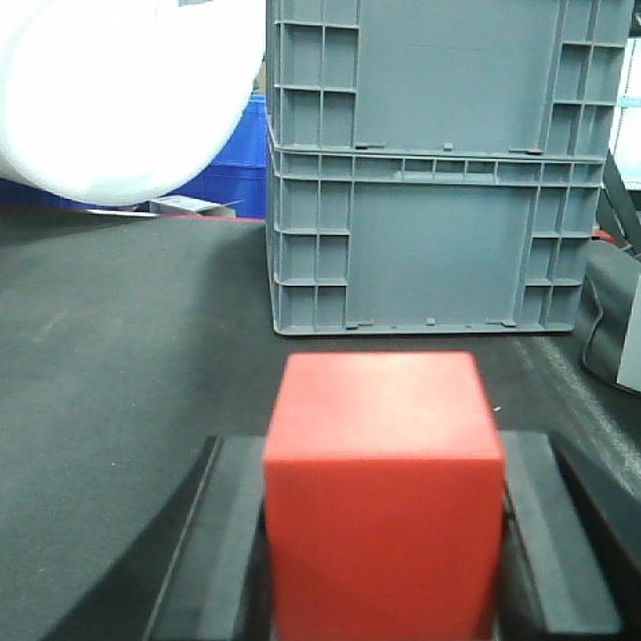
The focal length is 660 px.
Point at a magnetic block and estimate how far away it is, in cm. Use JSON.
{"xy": [382, 456], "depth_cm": 8.3}
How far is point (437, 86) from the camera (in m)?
0.774
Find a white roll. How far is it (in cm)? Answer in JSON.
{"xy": [83, 92], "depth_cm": 114.4}
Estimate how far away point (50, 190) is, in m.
1.158
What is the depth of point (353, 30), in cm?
74.0
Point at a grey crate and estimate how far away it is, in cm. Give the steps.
Pixel: (414, 174)
Opposite edges: (269, 241), (584, 252)
Span in the image = √((584 − 269)² + (252 − 241)²) = 315 px
Physical span ≈ 40.8 cm
Distance from the camera = focal length × physical span ÷ span in the image = 660 × 40.8 ÷ 315 = 85.5 cm
